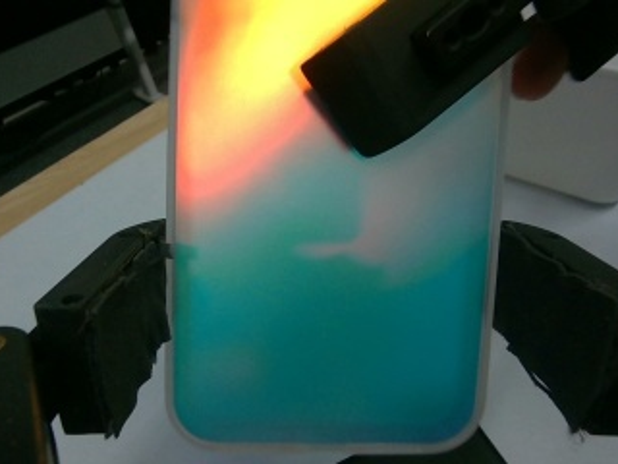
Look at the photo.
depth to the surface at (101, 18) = 1516 mm
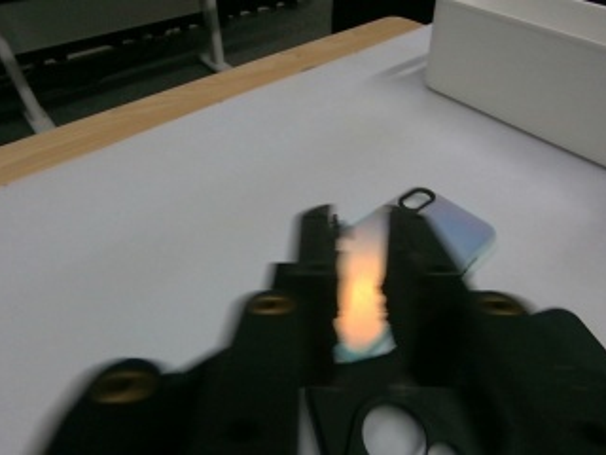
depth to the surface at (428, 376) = 80 mm
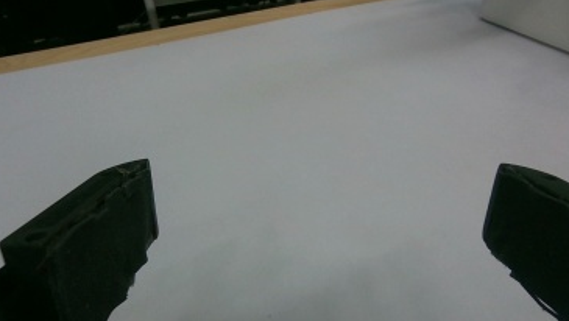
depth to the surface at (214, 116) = 275 mm
